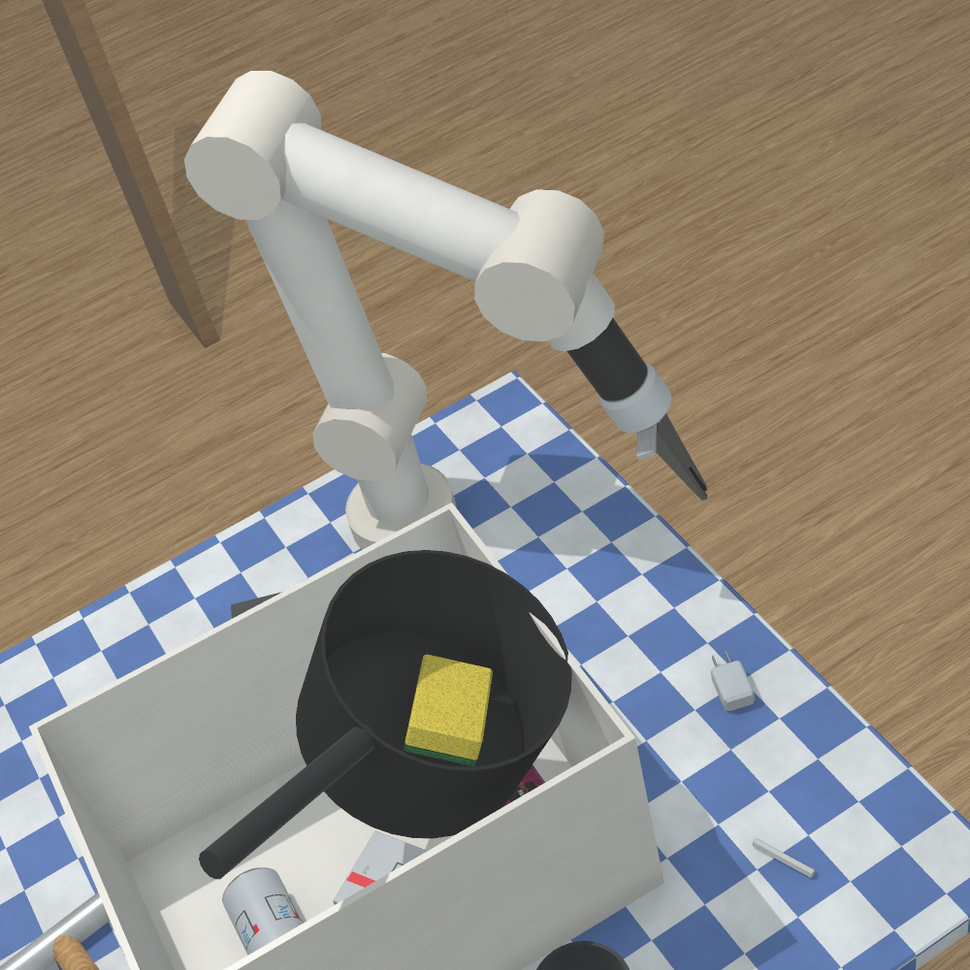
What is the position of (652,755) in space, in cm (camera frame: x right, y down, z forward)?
(15.1, 24.4, 145.6)

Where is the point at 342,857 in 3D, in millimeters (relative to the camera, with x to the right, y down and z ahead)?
(-127, 332, 1438)

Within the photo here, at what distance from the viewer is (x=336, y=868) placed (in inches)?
56.36

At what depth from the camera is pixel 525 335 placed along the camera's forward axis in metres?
1.35

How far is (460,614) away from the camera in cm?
135.6

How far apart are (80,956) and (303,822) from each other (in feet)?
0.73

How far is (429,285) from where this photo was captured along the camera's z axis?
3249 millimetres

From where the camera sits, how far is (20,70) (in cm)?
413.6

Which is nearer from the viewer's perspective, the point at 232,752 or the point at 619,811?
the point at 619,811

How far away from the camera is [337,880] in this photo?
1.42m

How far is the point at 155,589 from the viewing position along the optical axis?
1.71 meters

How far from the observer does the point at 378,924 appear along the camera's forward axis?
119.2 cm

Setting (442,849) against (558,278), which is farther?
(558,278)

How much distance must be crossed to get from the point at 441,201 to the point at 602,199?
2062 mm

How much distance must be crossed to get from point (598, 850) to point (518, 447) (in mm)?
576

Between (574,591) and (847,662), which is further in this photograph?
(847,662)

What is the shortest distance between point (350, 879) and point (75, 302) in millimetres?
2290
